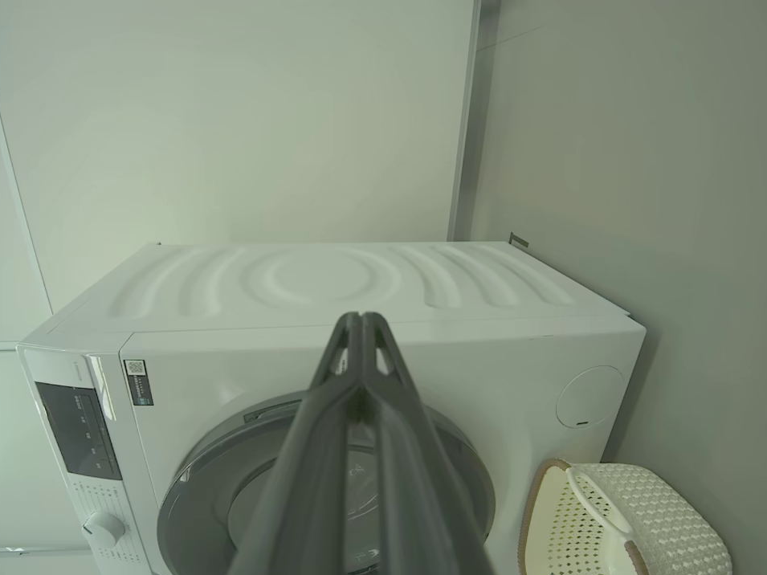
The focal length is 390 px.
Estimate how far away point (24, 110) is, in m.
0.88
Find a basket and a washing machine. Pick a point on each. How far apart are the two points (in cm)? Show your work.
Basket: pixel (614, 527), depth: about 45.1 cm
Washing machine: pixel (171, 362), depth: about 46.6 cm
Difference in the image plane: about 55.7 cm
Depth difference = 46.6 - 45.1 = 1.5 cm
Total distance = sqrt(difference in the image plane^2 + depth difference^2) = sqrt(55.7^2 + 1.5^2) = 55.7 cm
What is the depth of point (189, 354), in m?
0.47
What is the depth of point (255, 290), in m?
0.63
